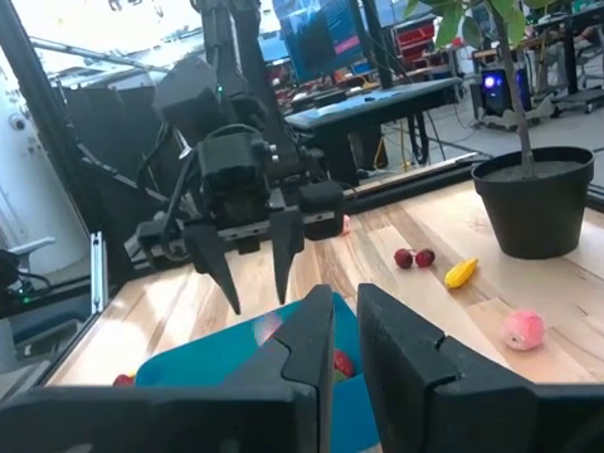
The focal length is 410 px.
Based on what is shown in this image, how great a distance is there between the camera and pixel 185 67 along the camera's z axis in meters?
0.375

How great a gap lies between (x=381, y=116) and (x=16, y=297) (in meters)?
0.961

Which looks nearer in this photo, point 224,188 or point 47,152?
point 224,188

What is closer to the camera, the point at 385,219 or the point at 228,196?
the point at 228,196

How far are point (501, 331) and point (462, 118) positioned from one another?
206.72 inches

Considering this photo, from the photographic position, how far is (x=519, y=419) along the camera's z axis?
0.129 feet

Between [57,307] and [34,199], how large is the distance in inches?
133.44

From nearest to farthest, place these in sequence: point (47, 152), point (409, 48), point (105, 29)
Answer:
point (47, 152) < point (105, 29) < point (409, 48)

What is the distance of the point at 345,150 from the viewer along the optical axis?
1.159m

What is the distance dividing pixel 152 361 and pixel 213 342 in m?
0.053

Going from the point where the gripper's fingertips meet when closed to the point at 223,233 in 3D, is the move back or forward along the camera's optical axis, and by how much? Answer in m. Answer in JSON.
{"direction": "forward", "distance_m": 0.251}

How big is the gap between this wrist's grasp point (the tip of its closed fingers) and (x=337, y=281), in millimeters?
430

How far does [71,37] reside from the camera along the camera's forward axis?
161.30 inches

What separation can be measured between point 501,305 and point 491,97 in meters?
4.668

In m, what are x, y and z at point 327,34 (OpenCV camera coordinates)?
(0.070, -0.519, 1.102)

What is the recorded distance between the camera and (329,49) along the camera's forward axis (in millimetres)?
1126

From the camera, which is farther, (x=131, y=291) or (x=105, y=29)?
(x=105, y=29)

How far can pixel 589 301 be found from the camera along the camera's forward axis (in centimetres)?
36.1

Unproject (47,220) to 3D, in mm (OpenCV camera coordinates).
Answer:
(-2294, -51, 3669)

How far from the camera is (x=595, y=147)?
122.06 inches

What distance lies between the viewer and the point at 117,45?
168.85 inches

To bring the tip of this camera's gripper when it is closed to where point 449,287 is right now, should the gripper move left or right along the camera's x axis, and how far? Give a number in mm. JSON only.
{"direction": "right", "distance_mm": 150}

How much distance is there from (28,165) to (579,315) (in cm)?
421.6

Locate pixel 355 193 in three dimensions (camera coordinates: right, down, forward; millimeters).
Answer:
(105, -66, 804)

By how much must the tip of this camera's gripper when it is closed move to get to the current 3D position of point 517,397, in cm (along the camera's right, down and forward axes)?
(1.0, -0.2, -6.9)

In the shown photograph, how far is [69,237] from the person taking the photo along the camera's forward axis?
379.3 cm

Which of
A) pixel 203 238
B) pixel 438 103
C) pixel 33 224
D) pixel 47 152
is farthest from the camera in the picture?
pixel 33 224
